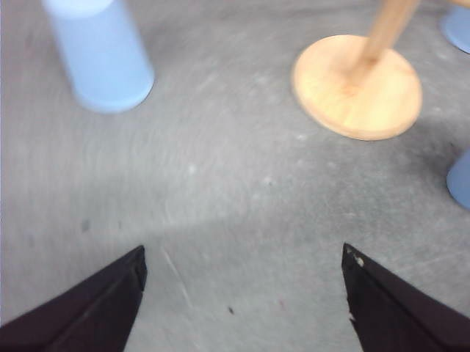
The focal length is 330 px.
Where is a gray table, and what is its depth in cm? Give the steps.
Position in the image: (242, 191)
Endpoints: (5, 175), (445, 175)
Span in pixels = 445 − 5 = 440 px
Real span ≈ 44.4 cm
Depth = focal length × real span ÷ span in pixels = 330 × 44.4 ÷ 440 = 33.3 cm
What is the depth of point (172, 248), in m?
0.30
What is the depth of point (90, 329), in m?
0.09
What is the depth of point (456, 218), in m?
0.34
